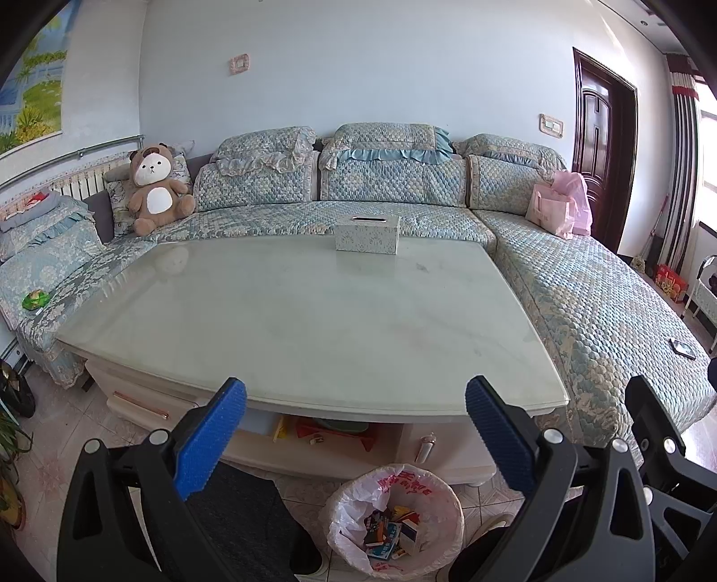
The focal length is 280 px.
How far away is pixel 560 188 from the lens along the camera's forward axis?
3.943ft

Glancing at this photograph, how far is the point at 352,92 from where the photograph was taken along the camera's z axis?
153.4 cm

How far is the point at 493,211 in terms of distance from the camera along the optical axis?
1.495 m

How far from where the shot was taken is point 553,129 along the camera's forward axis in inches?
57.41

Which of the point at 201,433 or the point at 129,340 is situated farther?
the point at 129,340

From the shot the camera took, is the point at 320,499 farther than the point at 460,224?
No

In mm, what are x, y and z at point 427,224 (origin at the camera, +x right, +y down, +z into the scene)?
(334, -359, 1215)

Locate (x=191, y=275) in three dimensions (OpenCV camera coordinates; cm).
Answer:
(-50.3, -8.2, 73.8)

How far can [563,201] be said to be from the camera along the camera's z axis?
114.9cm

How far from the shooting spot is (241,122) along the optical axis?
168.1 cm

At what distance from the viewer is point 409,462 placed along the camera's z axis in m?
0.545

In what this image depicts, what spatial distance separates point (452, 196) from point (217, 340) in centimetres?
151.6

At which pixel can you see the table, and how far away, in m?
(314, 323), 0.537 m

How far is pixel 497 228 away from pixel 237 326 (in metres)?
1.248

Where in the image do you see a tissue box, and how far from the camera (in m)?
(368, 233), 0.779 m

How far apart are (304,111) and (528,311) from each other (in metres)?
1.889

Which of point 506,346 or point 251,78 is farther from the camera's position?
point 251,78

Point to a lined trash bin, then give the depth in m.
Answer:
(395, 522), 0.504 m

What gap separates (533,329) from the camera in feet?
1.633

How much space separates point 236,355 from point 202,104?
233.9 cm
